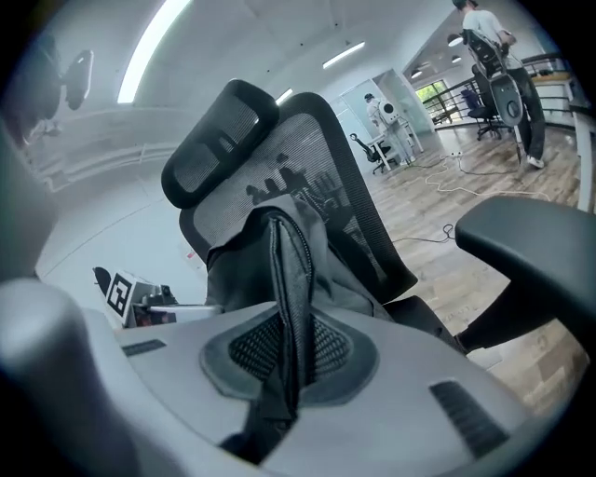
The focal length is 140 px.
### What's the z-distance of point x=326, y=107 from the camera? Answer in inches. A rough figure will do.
9 inches

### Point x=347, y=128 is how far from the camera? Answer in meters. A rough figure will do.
3.39 meters

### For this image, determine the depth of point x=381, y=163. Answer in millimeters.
2873 millimeters

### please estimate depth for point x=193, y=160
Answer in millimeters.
300 millimeters

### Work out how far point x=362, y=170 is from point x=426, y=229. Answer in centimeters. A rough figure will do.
315 centimeters

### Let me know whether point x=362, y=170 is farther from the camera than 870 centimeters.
no

